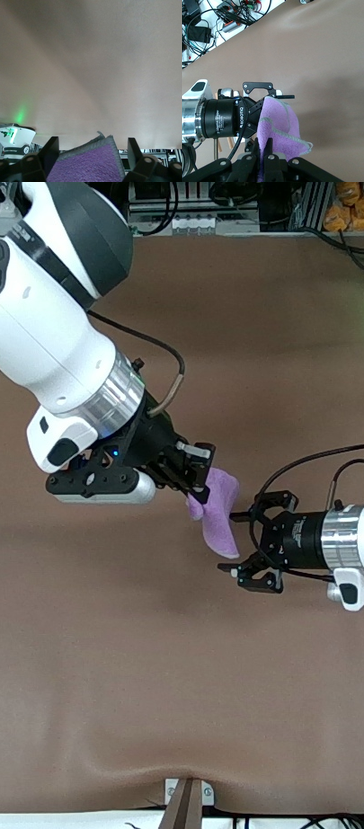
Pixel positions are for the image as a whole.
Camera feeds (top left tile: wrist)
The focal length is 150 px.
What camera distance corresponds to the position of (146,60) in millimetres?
336

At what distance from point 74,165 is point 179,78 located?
370 millimetres

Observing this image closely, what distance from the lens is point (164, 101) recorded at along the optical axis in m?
0.495

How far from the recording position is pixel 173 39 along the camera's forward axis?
11.05 inches

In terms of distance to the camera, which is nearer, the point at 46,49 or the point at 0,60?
the point at 46,49

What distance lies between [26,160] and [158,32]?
290mm

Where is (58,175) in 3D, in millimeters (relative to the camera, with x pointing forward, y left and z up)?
(146, 32, -83)

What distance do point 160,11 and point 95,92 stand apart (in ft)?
0.952

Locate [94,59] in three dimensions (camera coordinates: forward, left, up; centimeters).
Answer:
(34.7, -0.9, 7.4)

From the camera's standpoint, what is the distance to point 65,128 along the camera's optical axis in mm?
816

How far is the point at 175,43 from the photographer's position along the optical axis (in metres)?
0.289

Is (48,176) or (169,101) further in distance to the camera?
(169,101)

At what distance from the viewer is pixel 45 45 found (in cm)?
32.2

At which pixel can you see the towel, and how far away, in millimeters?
[90,163], 139 millimeters

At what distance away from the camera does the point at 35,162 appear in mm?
110

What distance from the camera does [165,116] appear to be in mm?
609

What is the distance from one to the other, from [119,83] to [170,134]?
62.5cm

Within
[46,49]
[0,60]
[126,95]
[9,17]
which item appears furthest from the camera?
[126,95]
